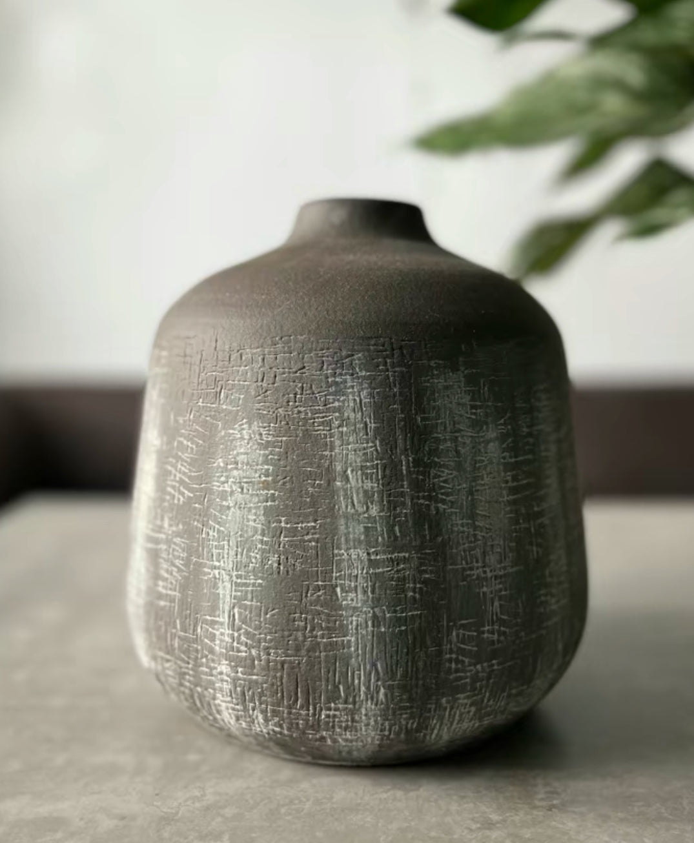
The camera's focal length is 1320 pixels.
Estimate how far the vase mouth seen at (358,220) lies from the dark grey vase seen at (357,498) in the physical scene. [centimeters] About 12.7 centimeters.
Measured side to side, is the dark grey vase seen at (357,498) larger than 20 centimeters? No.
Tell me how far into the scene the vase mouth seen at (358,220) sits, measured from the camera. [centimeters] About 54.5 centimeters.
